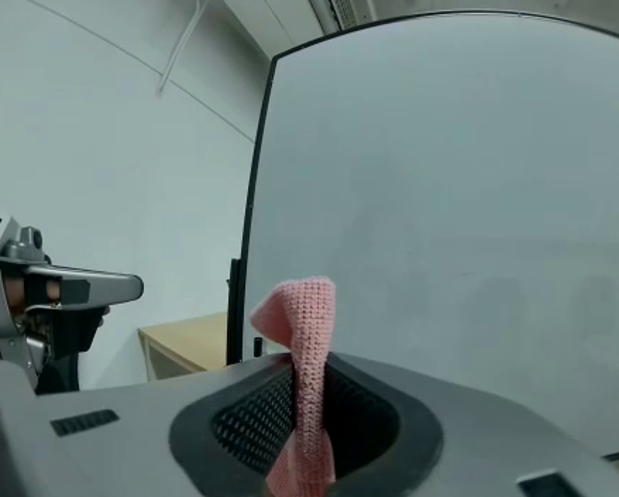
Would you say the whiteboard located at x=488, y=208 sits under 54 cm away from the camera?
Yes

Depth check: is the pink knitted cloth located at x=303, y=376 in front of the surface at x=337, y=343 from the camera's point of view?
Yes

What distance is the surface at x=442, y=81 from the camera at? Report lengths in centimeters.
27.9

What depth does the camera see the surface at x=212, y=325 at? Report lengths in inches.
45.4

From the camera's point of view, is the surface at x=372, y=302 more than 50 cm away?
No

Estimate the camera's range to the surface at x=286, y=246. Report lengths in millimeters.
389

